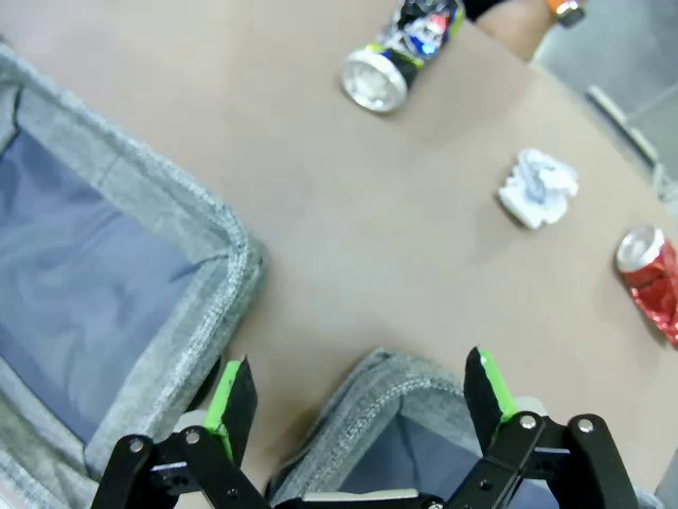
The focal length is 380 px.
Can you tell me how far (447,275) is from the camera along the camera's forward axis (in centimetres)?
26.3

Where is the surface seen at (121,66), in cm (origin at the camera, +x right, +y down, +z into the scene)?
(-17.7, -16.2, 25.4)

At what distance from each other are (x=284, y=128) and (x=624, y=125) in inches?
74.42

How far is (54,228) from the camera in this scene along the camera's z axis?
0.752ft

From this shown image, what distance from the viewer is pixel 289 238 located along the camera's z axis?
254 millimetres

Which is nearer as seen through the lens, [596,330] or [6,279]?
[6,279]

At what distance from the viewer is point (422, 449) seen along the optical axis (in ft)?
0.78

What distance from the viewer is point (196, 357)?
0.534 feet

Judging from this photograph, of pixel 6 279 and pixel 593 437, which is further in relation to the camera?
pixel 6 279

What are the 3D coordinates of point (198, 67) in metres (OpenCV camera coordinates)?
(-0.107, -0.152, 0.261)

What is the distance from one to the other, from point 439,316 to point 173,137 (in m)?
0.23

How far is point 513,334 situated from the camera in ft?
0.86

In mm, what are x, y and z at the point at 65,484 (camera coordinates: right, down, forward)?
(-177, 143, 177)

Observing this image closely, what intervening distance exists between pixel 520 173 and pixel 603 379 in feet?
0.62

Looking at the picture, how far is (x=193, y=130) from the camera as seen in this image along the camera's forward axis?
0.26 metres

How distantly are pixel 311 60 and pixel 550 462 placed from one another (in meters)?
0.29

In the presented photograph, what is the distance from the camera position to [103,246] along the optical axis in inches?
9.16

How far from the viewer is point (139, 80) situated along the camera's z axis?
25.5cm

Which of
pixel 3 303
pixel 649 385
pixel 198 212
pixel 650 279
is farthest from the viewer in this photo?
pixel 649 385

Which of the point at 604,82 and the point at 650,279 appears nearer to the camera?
the point at 650,279

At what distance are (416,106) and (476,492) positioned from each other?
270mm

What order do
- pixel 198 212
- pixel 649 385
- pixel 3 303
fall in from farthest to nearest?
pixel 649 385, pixel 3 303, pixel 198 212

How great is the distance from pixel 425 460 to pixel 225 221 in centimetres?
19.9
